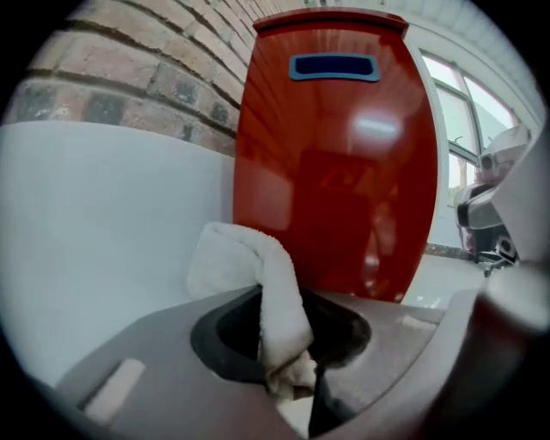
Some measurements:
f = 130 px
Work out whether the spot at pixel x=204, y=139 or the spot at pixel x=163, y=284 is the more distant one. the spot at pixel x=204, y=139
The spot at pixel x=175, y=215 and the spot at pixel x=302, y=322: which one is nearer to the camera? the spot at pixel x=302, y=322
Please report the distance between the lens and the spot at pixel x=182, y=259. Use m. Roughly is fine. ~0.12 m
